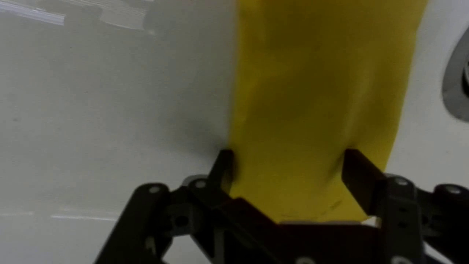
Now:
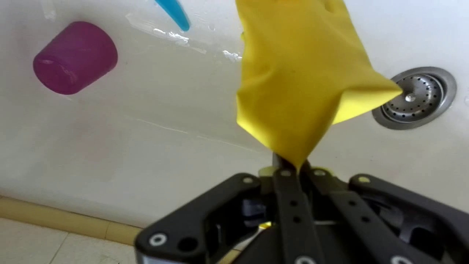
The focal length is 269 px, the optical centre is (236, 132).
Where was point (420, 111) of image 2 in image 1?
out of view
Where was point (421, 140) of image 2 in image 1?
out of view
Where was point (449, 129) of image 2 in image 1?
out of view
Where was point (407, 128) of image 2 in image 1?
out of view
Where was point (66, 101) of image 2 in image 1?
out of view
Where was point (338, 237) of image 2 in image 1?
on the gripper
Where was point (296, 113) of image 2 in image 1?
moved
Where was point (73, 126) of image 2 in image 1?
out of view
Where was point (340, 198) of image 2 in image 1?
on the gripper
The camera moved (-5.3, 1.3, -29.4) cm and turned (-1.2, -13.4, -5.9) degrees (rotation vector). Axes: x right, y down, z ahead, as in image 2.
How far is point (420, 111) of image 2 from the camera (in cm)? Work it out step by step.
In image 1: out of view, so can't triangulate
Depth by eye ≈ 41.6 cm
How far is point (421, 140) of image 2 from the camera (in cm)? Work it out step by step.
In image 1: out of view, so can't triangulate
Depth by eye ≈ 44.3 cm
